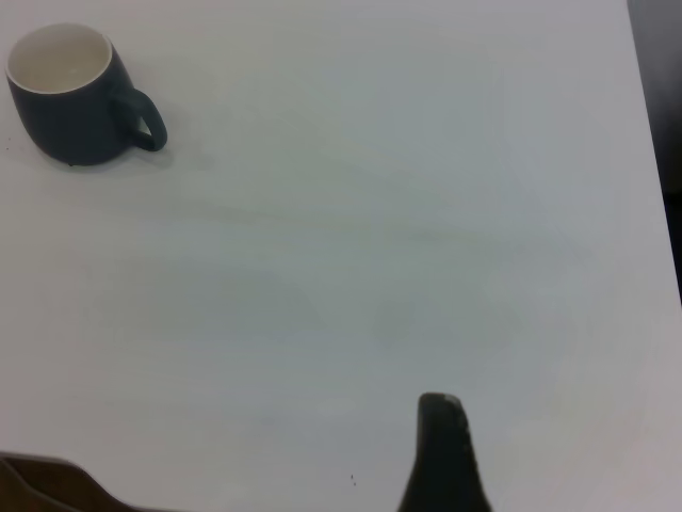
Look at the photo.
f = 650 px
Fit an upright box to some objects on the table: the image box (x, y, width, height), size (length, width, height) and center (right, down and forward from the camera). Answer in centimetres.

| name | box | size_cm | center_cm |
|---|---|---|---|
| dark blue mug | [5, 23, 162, 142] | [10.4, 6.7, 9.5] | [-20.2, -12.6, 53.8] |

